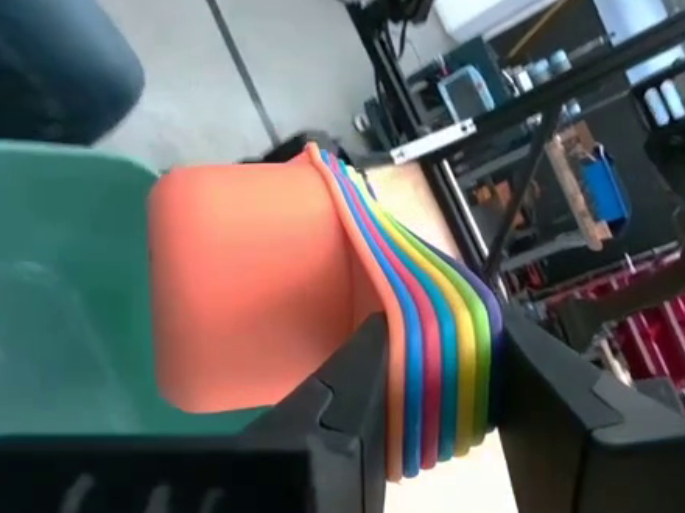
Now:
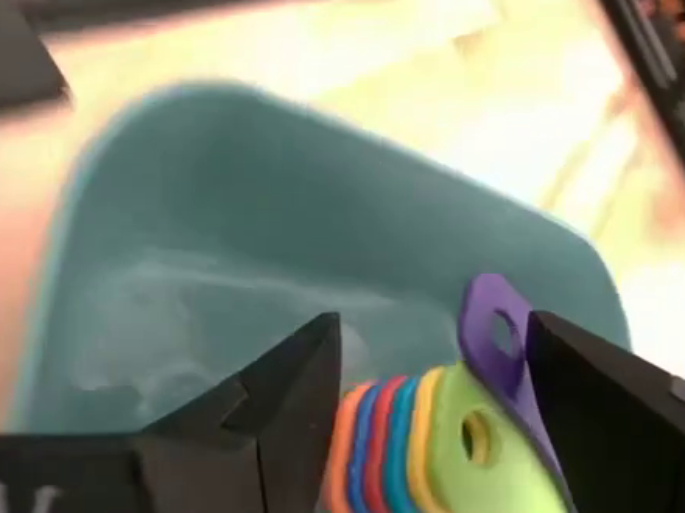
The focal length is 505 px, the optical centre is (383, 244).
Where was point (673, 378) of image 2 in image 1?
on the gripper
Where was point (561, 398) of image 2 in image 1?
on the gripper
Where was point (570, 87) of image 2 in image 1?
hidden
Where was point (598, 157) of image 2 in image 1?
hidden
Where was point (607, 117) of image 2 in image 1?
hidden
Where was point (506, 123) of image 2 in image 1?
hidden
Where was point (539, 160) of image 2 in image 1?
hidden
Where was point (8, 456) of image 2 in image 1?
on the gripper
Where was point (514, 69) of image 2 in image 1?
hidden
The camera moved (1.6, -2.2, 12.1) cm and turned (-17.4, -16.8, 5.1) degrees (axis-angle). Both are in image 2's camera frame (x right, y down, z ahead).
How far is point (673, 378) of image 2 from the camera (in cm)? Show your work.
In image 1: it moves with the camera, so can't triangulate
Depth ≈ 7.3 cm
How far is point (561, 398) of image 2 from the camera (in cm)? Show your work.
In image 1: it moves with the camera, so can't triangulate
Depth ≈ 8.9 cm
